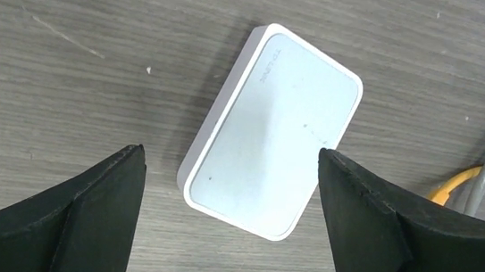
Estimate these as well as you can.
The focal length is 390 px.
[request] The white box at [288, 100] on the left side of the tool? Return JSON.
[reply] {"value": false}
[request] How much farther forward along the approach axis is the white box at [288, 100] than the fingertips? [mm] Roughly is fine. Return JSON.
[reply] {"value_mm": 53}
